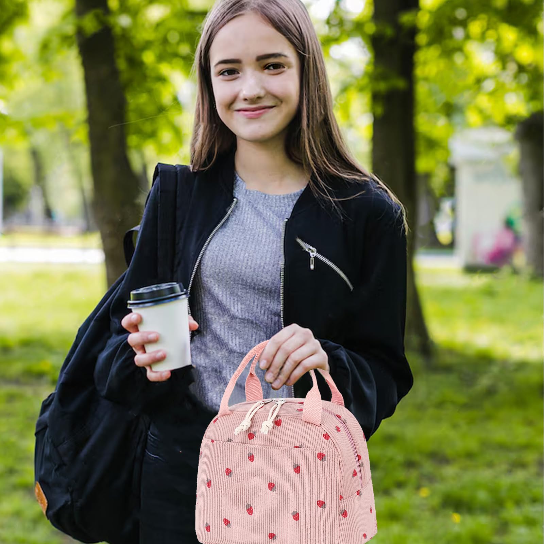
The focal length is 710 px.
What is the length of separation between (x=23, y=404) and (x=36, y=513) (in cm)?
225

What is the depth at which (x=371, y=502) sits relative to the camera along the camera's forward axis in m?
1.56

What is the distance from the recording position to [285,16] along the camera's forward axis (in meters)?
1.73

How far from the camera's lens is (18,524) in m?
4.15

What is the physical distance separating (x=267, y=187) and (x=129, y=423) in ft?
2.37

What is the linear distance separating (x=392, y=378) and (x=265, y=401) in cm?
41

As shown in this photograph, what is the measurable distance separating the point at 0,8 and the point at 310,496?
21.4ft

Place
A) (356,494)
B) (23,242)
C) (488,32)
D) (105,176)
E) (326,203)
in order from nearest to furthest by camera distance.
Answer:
(356,494) → (326,203) → (105,176) → (488,32) → (23,242)

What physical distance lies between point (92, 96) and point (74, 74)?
266 inches

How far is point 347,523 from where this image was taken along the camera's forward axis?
4.73 ft

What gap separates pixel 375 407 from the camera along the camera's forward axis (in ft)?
5.54

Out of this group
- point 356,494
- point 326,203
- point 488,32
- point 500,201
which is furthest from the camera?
point 500,201

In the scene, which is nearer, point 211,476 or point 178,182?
point 211,476

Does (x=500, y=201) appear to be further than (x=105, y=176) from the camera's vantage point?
Yes

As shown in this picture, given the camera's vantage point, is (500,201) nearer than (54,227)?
Yes

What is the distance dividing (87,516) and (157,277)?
26.4 inches

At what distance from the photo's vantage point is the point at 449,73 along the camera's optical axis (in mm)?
8320

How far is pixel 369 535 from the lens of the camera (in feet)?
4.97

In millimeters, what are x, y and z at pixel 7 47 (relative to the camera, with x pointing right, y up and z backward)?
(-2932, 2494, -7859)

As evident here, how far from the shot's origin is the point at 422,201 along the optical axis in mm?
10297

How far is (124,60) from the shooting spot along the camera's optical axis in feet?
18.2

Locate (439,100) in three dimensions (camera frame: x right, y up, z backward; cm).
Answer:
(223, 228, -942)

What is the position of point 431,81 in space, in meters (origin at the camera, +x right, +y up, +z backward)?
(1.89, 2.26, -8.36)
